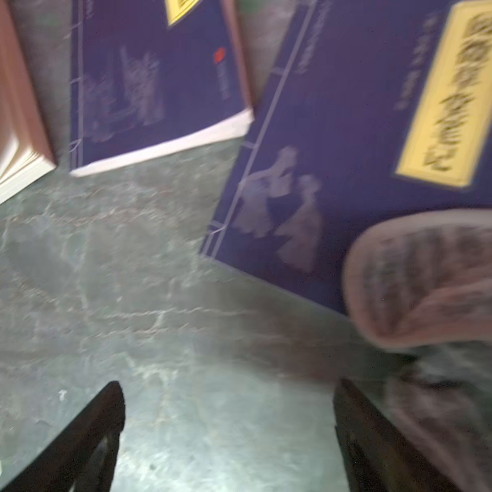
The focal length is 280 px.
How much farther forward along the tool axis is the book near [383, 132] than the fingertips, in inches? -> 4.2 in
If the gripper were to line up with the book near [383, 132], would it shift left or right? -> Right
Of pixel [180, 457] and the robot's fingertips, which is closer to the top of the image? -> The robot's fingertips
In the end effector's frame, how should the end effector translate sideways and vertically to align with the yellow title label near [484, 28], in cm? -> Right: 13.8 cm, then up: 11.8 cm
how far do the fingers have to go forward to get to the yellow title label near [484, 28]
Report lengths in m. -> 0.120 m
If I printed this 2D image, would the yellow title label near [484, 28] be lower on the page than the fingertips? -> No
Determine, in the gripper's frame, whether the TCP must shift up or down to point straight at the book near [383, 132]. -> Up
